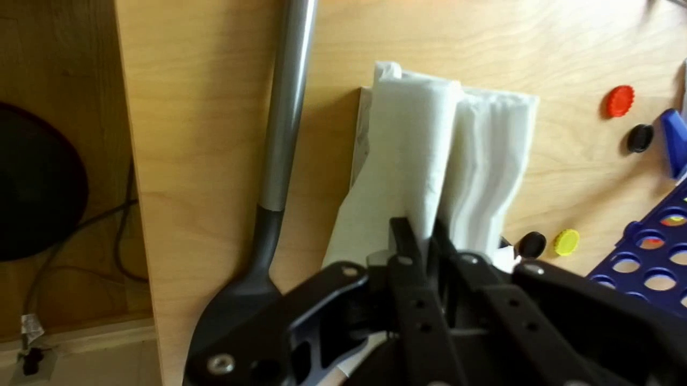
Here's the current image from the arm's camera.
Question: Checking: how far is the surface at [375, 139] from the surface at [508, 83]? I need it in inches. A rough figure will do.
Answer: 8 in.

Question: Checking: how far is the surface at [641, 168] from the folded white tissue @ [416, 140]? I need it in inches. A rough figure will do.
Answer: 17 in.

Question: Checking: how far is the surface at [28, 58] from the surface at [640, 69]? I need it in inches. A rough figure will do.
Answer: 40 in.

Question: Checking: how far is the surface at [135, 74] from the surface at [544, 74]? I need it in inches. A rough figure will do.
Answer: 13 in.

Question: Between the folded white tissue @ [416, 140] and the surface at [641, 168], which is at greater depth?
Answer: The surface at [641, 168].

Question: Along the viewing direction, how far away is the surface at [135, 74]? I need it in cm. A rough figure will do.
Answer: 24 cm.

